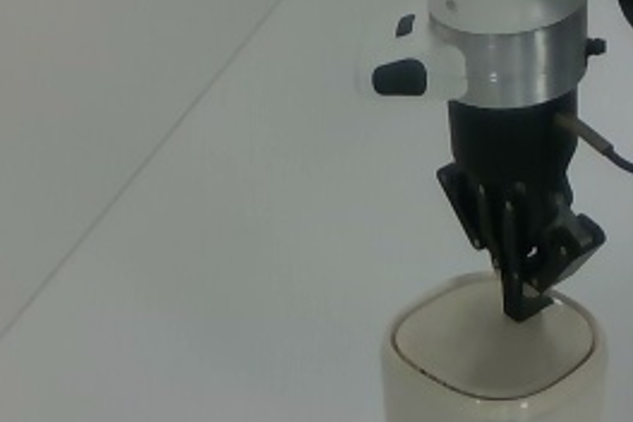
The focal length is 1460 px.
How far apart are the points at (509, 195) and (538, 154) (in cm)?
5.3
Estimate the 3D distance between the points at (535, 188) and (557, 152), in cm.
2.8
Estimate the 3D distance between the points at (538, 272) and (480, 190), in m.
0.06
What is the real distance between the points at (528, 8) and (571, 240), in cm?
15.2
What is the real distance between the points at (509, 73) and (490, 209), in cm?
12.6
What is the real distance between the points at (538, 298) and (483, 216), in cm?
6.6
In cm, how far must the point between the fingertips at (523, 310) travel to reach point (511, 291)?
2.0
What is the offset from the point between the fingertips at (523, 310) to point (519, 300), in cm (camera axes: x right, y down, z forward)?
-0.7, -0.7, -2.3
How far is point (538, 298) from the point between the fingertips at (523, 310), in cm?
2.6
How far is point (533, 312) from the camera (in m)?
0.93
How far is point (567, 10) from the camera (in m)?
0.78
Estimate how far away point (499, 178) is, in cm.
84.0
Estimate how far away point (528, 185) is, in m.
0.85
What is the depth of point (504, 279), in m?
0.93
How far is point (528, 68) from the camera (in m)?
0.79
